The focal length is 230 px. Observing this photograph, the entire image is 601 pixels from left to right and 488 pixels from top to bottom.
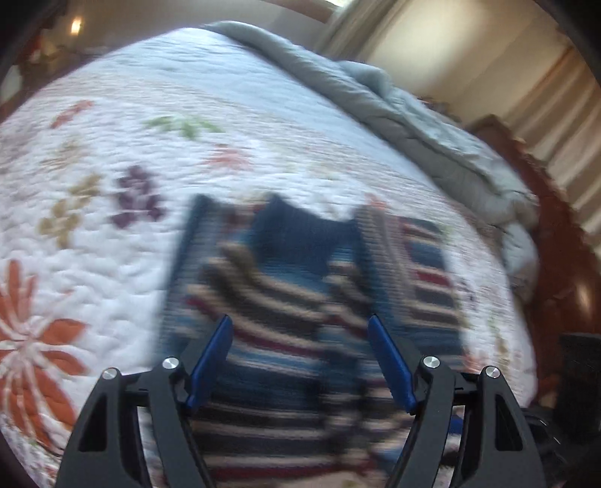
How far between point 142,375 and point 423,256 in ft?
0.873

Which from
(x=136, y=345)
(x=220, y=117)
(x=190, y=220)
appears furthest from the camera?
(x=220, y=117)

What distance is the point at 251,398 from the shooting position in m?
0.141

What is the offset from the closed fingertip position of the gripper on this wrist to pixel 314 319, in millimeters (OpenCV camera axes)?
(11, 17, 51)

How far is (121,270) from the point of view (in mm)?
146

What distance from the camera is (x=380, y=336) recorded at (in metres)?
0.098

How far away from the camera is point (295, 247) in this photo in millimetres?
215

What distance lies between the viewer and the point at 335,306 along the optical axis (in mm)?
193

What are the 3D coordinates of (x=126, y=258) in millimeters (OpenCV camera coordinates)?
(-147, 3, 153)

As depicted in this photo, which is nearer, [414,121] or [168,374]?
[168,374]

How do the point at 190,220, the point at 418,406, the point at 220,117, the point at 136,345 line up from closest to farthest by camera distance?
the point at 418,406 → the point at 136,345 → the point at 190,220 → the point at 220,117

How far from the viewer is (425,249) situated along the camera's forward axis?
0.242 m

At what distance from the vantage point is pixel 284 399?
0.482 feet

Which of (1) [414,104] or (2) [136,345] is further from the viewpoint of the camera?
(1) [414,104]

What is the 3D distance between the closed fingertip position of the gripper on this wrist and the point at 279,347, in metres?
0.049

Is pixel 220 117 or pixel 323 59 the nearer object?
pixel 220 117

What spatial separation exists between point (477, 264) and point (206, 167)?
70.0 centimetres

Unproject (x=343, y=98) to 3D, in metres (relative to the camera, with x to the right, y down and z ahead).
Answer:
(0.158, -0.583, 0.699)

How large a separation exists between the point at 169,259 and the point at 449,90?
2.324m

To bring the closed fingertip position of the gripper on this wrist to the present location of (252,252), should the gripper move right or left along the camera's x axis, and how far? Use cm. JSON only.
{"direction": "left", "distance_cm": 3.9}

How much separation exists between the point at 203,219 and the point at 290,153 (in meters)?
0.240

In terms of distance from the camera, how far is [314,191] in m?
0.334

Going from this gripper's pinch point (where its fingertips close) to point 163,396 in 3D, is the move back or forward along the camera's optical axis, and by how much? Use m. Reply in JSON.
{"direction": "back", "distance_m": 0.078}

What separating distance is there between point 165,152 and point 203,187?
79 millimetres

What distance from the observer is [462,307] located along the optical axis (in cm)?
37.2

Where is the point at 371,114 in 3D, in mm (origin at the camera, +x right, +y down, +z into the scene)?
(255, -513, 697)

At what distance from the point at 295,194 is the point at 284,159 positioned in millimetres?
89
